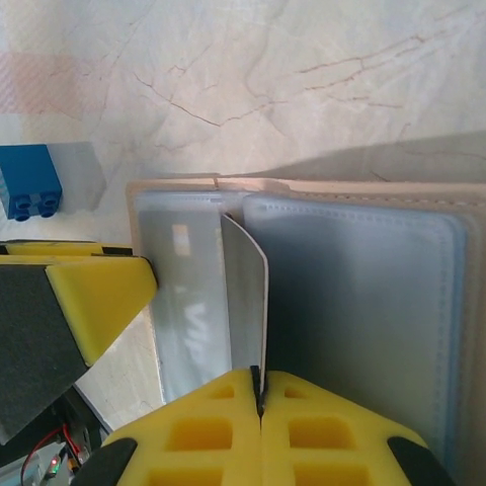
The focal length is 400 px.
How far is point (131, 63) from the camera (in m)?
0.16
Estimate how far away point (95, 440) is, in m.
0.33
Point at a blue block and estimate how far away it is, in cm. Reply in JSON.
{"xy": [28, 184], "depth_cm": 25.6}
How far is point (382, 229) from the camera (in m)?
0.08
